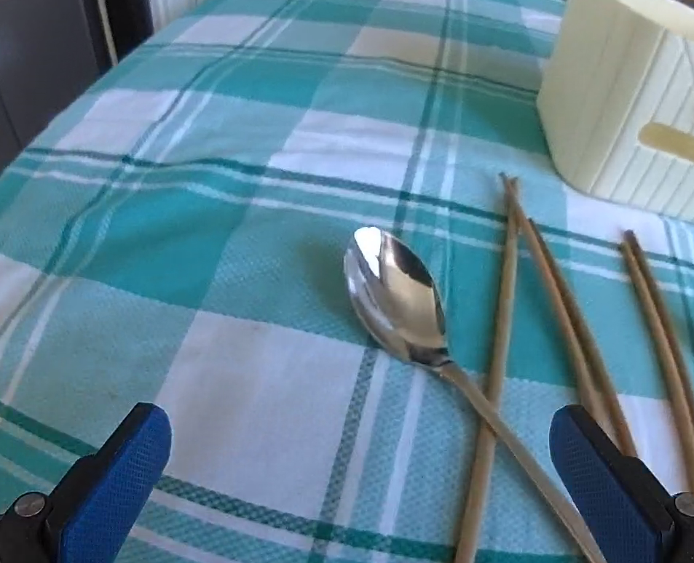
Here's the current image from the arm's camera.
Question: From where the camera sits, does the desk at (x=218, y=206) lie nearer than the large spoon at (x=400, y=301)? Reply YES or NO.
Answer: NO

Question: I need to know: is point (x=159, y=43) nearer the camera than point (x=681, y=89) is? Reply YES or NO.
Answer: NO

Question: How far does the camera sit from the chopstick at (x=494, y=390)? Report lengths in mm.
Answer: 175 millimeters

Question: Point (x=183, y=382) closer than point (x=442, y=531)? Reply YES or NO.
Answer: NO

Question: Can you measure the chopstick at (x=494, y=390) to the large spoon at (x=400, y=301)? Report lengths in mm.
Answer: 54 millimeters

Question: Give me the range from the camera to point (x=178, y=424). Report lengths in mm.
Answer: 163 millimeters

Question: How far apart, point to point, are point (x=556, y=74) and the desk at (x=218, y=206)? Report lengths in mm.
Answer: 245 millimeters

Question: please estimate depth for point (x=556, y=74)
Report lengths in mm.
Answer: 271 millimeters

